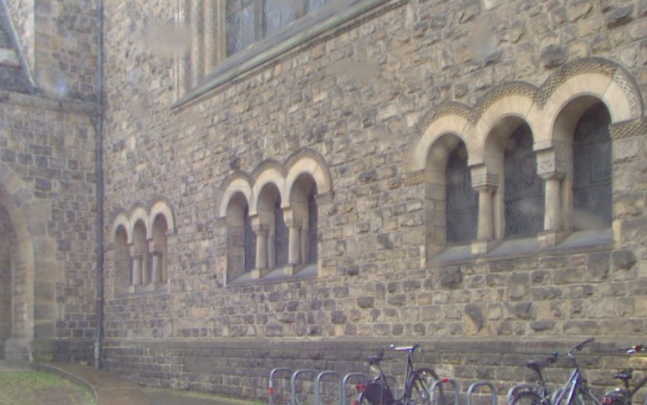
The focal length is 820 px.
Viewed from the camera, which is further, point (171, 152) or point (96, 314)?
point (96, 314)

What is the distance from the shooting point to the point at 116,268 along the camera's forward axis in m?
19.7

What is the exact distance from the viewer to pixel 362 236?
1244cm

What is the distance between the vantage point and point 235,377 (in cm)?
1476

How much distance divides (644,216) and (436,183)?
3.31 meters

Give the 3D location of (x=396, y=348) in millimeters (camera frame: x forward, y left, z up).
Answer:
(11378, -1014, -1957)

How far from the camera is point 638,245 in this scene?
883 cm

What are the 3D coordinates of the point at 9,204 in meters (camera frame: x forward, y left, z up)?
(19.75, 7.61, -0.04)

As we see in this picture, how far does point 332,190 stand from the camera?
43.0 feet

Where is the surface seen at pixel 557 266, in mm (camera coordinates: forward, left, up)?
(9597, -2697, -716)

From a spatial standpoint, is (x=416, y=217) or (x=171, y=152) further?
(x=171, y=152)

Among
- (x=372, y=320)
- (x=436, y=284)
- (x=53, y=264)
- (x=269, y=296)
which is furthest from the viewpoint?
(x=53, y=264)

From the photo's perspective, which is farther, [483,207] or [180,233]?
[180,233]

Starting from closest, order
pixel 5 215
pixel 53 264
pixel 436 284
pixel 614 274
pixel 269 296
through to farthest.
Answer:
1. pixel 614 274
2. pixel 436 284
3. pixel 269 296
4. pixel 53 264
5. pixel 5 215

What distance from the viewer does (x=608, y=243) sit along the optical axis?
908cm

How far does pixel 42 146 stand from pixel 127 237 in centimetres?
287

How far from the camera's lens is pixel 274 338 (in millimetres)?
14089

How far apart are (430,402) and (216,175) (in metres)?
7.36

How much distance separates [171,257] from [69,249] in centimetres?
390

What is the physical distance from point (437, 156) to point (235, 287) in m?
5.31

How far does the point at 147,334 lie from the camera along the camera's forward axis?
59.2 ft

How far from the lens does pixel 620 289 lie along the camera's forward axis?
8.92 m

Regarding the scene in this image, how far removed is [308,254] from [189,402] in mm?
3358
